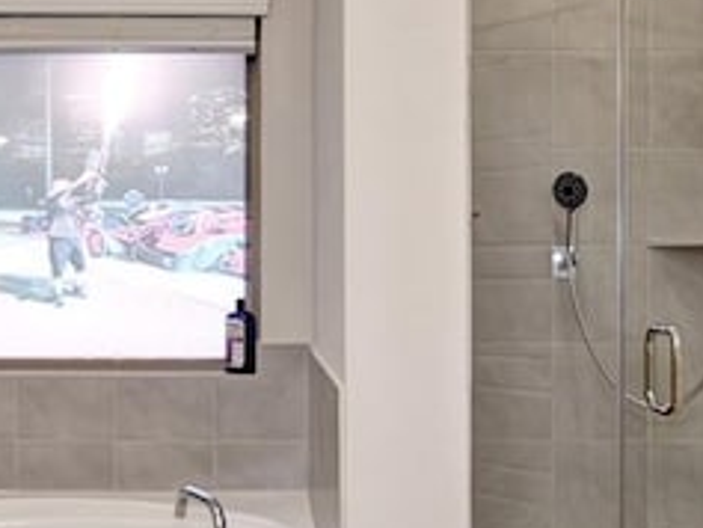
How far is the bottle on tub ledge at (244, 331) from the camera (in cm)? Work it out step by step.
Opposite edges: (242, 298), (241, 375)
Actual span ≈ 23.7 cm
Apparent span = √((242 − 241)² + (375 − 298)²) = 77 px
Focal length ≈ 890 px
Depth = focal length × actual span ÷ apparent span = 890 × 23.7 ÷ 77 = 273.9 cm
